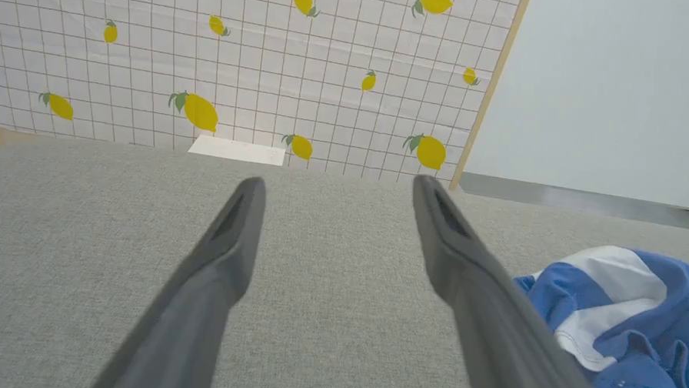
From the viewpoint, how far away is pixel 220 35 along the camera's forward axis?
78.8cm

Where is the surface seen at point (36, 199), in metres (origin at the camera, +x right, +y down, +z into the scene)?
(-0.264, 0.006, 0.302)

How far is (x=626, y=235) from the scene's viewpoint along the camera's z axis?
46.6 cm

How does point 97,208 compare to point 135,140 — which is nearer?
point 97,208

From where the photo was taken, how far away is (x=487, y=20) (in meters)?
0.810

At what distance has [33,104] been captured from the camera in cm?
84.7

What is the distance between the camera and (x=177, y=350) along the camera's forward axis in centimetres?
6.5

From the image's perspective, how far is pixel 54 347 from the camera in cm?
20.4

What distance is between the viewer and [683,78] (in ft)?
3.494

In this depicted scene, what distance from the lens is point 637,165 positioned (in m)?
1.217

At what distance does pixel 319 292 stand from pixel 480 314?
0.216 meters

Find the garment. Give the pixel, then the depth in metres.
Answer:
(672, 337), 0.236 metres

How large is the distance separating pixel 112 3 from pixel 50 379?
819mm

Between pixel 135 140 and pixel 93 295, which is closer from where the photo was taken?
pixel 93 295

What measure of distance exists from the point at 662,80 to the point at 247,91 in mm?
1161

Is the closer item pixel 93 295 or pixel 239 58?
pixel 93 295

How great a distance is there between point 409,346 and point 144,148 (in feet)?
1.160

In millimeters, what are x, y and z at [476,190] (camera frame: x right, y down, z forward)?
(425, -15, 1238)
